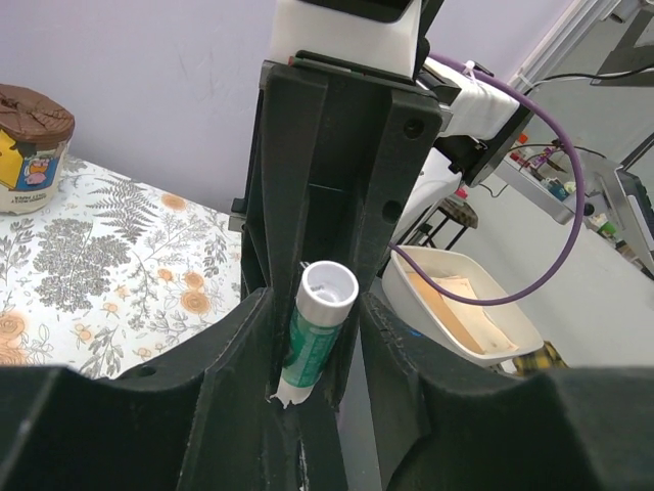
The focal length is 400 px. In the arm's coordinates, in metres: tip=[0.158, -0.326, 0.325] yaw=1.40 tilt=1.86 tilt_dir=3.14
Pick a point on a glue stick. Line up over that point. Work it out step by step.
Glue stick: pixel (328, 292)
Spot straight below the gripper: (315, 297)
Error right in the image ≈ -0.001 m
Error up in the image ≈ -0.008 m
Image right, in the arm's axes = (cos(yaw), sin(yaw)) = (cos(1.40), sin(1.40)) = (0.170, 0.985)
Image up, in the arm's axes = (-sin(yaw), cos(yaw)) = (-0.985, 0.170)
Move = error right * image right + error up * image up = -0.001 * (0.170, 0.985) + (-0.008) * (-0.985, 0.170) = (0.008, -0.002) m
Goal = tip + move = (0.158, -0.326) + (0.008, -0.002) = (0.166, -0.328) m
Length of the move = sqrt(0.008^2 + (-0.002)^2) = 0.008 m
Lined up already (within 0.02 m)? 0.008 < 0.02, so yes
